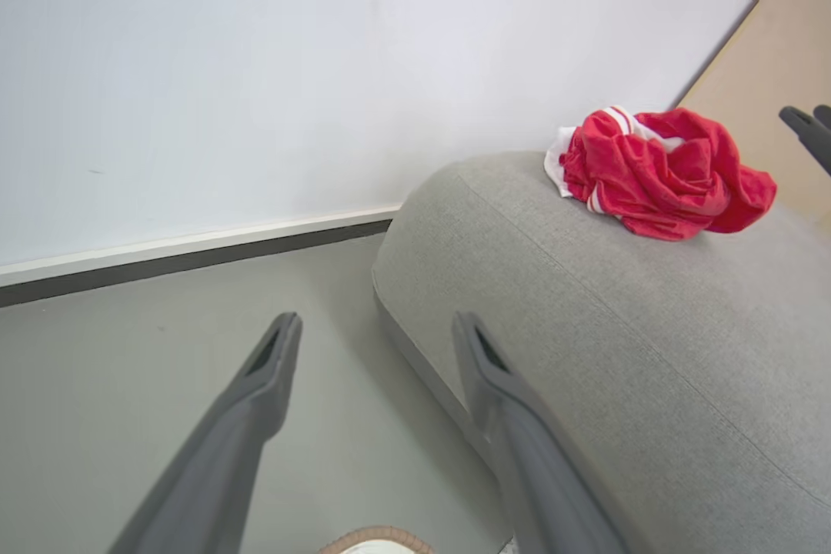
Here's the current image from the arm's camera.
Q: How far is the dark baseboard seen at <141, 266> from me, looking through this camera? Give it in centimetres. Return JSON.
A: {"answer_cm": 59.6}
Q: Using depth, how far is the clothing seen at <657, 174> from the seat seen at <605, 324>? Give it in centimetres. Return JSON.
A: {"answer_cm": 18.4}
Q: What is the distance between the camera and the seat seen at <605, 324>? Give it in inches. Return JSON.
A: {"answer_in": 14.3}
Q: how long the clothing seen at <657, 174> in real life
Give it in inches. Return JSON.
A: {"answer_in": 8.6}
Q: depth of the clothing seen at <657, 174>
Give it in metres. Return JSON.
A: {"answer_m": 0.400}
